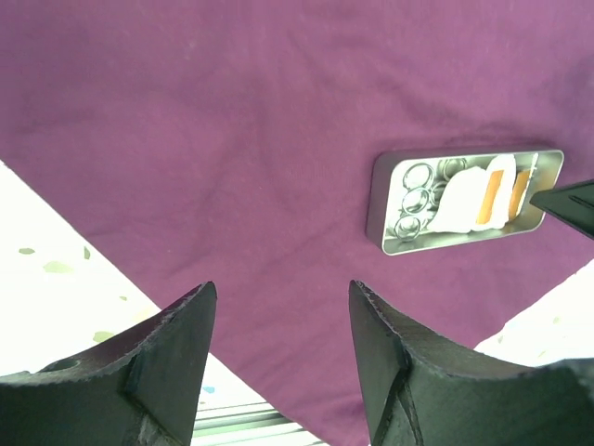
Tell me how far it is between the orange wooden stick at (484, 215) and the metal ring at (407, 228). 3.5 in
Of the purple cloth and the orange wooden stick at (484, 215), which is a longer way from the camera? The orange wooden stick
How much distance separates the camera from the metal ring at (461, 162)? 13.1 in
